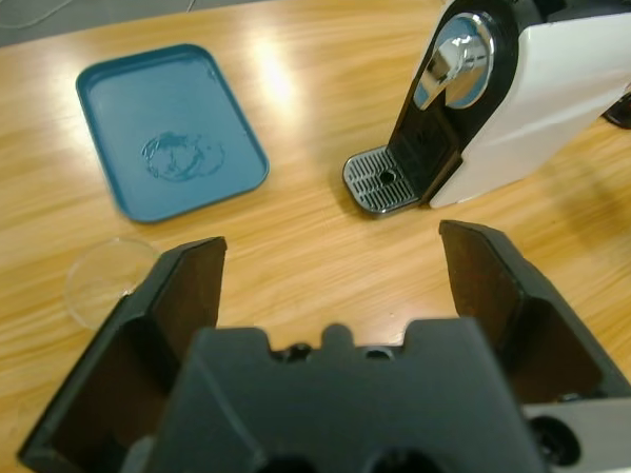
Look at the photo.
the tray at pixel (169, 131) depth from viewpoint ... 40 cm
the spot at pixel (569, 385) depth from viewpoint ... 6 cm
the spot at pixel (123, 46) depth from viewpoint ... 44 cm
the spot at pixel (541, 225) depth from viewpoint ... 41 cm
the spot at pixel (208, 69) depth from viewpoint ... 44 cm
